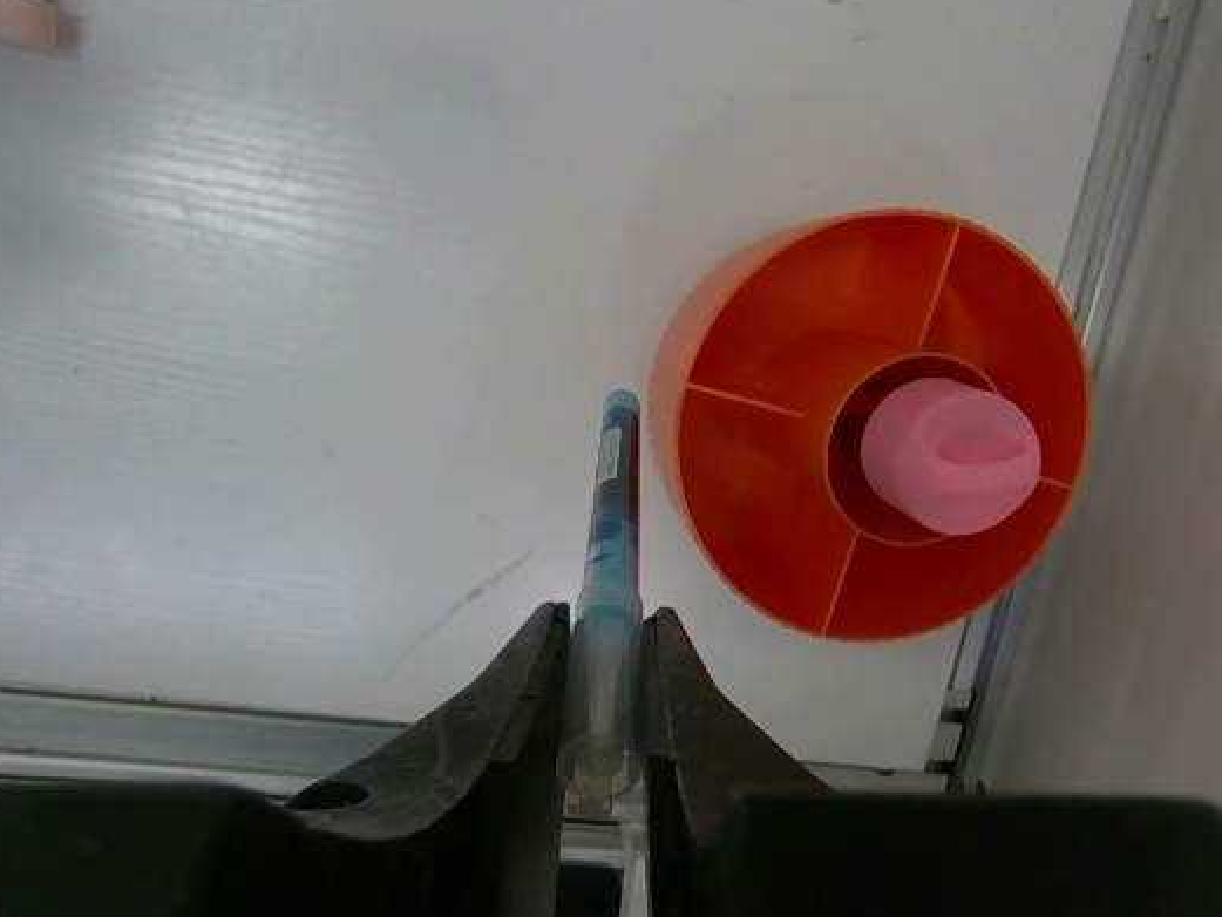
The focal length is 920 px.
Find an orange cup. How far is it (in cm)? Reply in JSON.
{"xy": [847, 308], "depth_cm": 36.1}
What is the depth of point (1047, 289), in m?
0.30
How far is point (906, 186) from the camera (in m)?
0.38
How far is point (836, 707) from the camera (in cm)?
44.3
